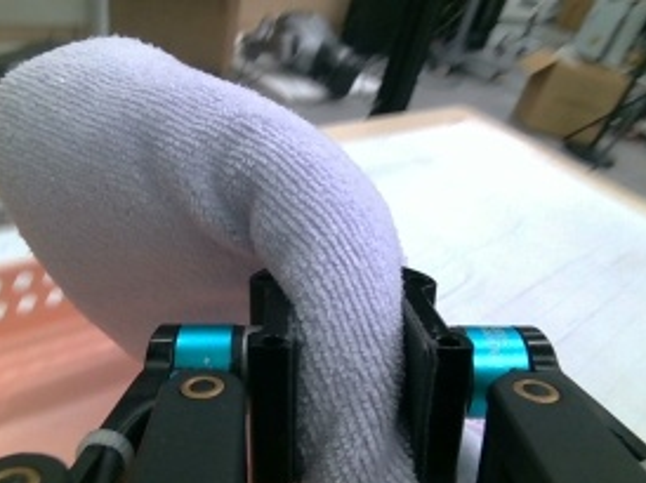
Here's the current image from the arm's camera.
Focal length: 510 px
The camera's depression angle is 33 degrees.
